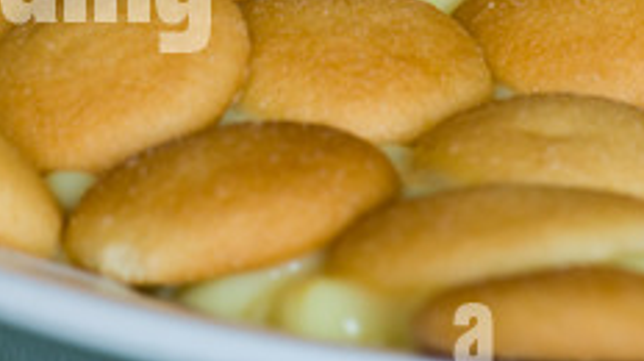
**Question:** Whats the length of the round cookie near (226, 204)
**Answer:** Around 1.5 inches, longest side.

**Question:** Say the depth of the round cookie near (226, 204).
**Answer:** The round cookie near (226, 204) sits about 11.9 inches away.

